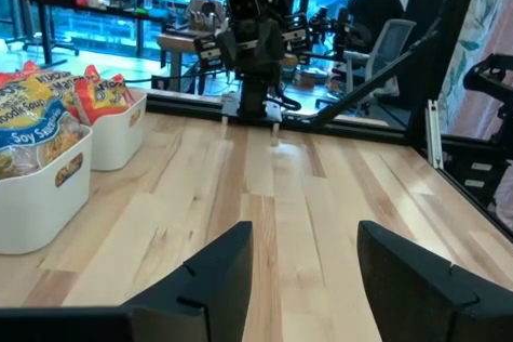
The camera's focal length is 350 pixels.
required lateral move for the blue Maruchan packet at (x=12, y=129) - left
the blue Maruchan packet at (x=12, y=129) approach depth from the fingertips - 19.6 centimeters
